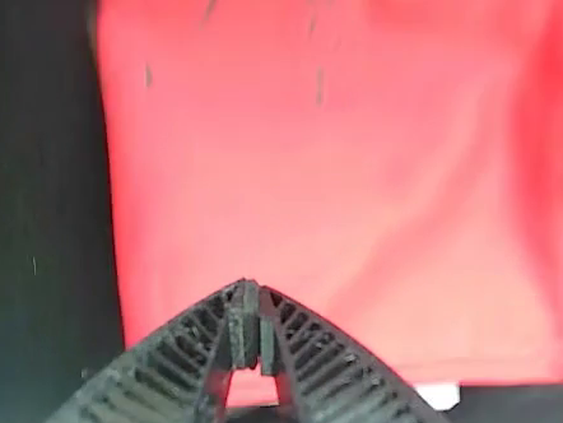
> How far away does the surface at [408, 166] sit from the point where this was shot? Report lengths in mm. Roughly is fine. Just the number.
240
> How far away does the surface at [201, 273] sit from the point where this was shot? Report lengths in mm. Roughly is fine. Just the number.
232
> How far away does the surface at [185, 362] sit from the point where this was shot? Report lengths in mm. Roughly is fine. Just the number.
102
